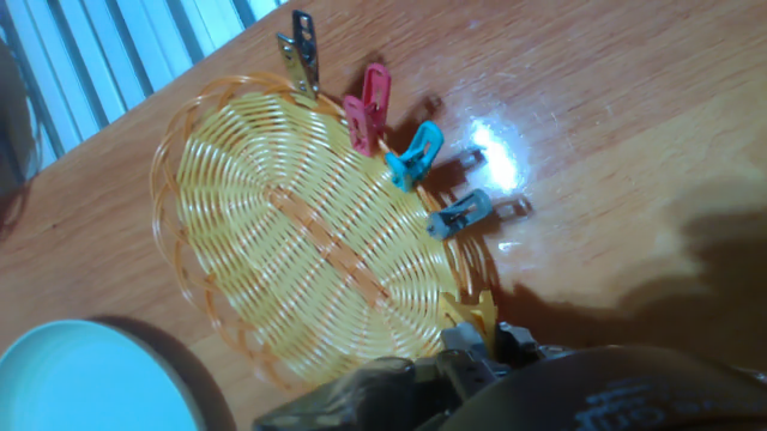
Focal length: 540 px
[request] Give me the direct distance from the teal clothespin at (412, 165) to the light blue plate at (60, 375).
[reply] 328 mm
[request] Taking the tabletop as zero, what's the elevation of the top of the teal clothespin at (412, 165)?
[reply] 81 mm
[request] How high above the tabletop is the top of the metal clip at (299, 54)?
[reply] 81 mm
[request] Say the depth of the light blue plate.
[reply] 402 mm
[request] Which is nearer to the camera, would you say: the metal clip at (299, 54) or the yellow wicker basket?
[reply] The metal clip
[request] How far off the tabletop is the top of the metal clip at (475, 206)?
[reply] 72 mm
